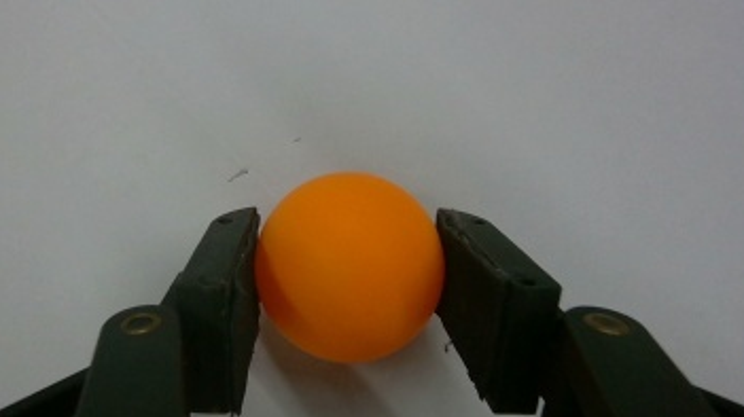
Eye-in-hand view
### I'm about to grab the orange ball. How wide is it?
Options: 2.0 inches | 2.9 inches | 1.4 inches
1.4 inches

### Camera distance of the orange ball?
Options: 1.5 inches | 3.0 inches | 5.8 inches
3.0 inches

